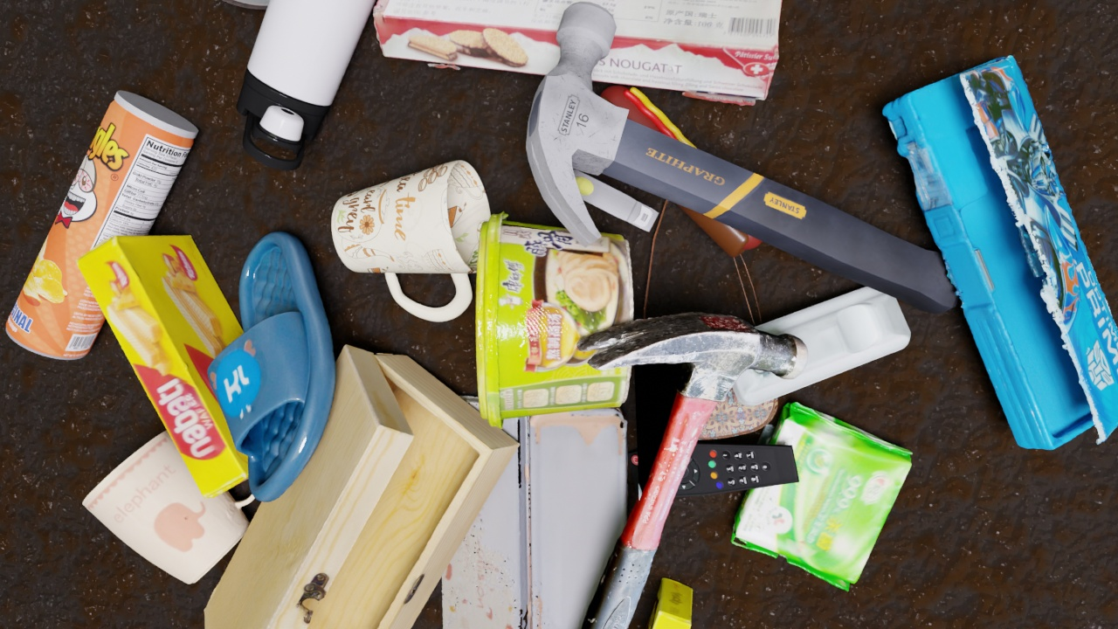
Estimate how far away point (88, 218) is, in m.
0.61
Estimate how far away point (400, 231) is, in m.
0.56
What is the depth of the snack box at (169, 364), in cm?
61.7
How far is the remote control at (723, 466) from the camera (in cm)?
57.8
